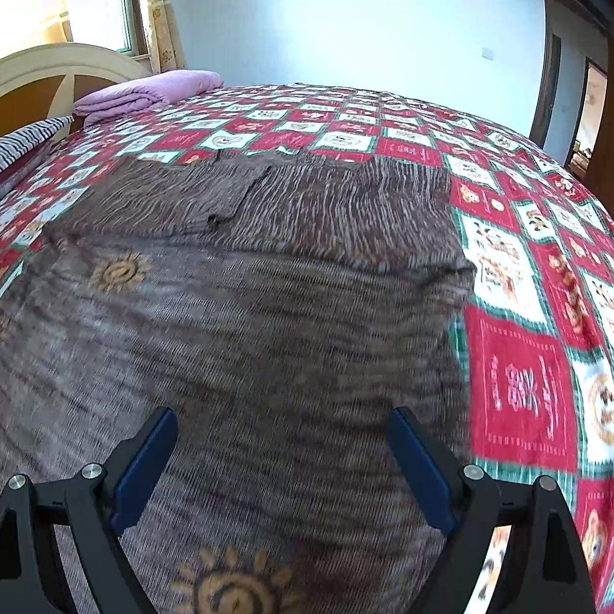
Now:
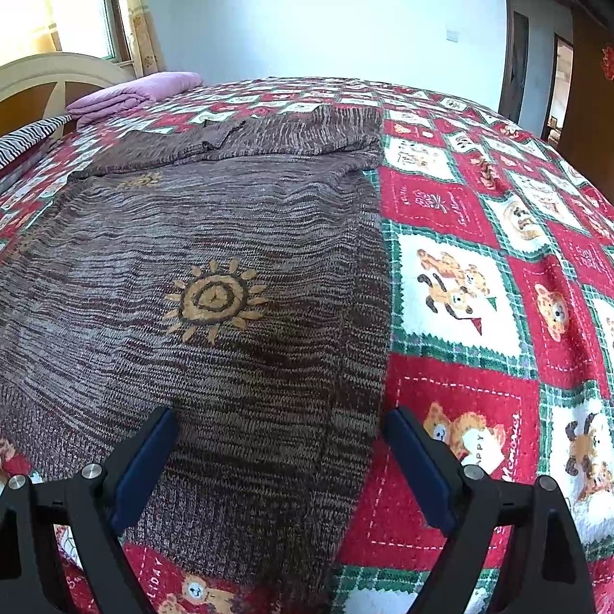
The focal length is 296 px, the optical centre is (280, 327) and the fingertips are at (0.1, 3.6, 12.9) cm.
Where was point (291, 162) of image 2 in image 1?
[346, 295]
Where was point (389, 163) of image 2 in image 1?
[476, 296]
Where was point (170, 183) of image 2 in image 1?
[159, 293]
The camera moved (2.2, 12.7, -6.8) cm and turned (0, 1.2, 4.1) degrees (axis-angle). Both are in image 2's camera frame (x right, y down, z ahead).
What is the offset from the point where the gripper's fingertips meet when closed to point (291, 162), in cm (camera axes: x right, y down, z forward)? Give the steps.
In image 1: (346, 295)
Lens distortion: too large to triangulate
Depth ≈ 23.7 cm
Right of the camera ≈ 1.0 cm
Down from the camera ≈ -14.9 cm
From the fingertips = (right, down, depth) − fingertips = (1.0, -14.9, 23.7) − (0.1, 3.6, 12.9) = (0.9, -18.5, 10.8) cm
Would the fingertips close on that exact spot? no
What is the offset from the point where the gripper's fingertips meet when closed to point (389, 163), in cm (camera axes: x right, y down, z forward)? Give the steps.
In image 1: (476, 296)
Lens distortion: too large to triangulate
Depth ≈ 24.1 cm
Right of the camera ≈ 10.6 cm
Down from the camera ≈ -16.0 cm
From the fingertips = (right, down, depth) − fingertips = (10.6, -16.0, 24.1) − (0.1, 3.6, 12.9) = (10.5, -19.6, 11.2) cm
Would the fingertips close on that exact spot? no
